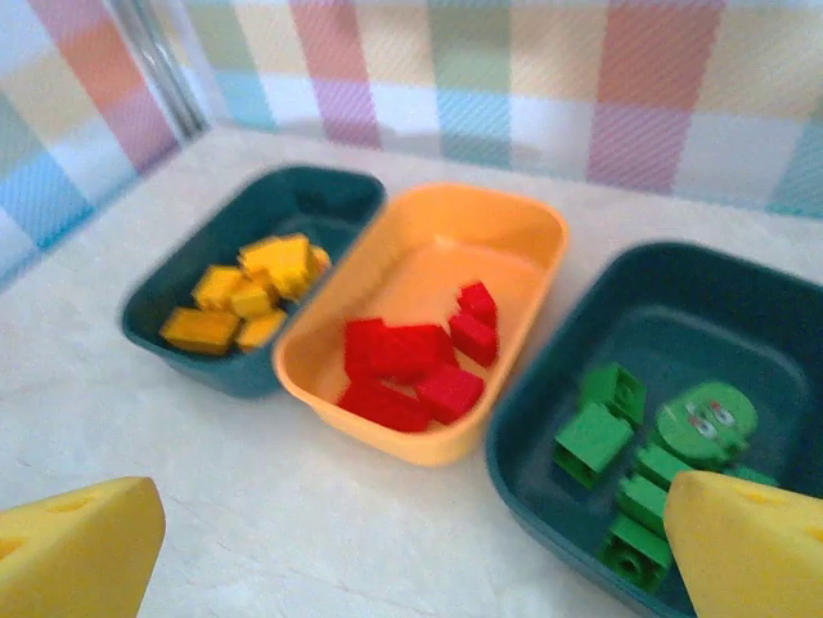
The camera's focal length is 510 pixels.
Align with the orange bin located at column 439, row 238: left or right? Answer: Right
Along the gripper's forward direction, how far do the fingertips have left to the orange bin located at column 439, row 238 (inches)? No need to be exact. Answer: 16 in
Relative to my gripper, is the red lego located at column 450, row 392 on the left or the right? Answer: Right
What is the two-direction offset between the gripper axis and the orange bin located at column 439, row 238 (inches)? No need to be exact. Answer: Right by 1 in, down by 3 in
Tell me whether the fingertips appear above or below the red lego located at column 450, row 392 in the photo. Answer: Below
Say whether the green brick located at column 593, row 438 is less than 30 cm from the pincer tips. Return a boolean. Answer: True
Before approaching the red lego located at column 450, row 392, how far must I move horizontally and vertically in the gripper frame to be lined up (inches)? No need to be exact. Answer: Right by 1 in, down by 5 in
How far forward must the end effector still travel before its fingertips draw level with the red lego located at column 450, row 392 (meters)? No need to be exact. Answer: 0.23 m
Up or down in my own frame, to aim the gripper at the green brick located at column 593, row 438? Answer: Down
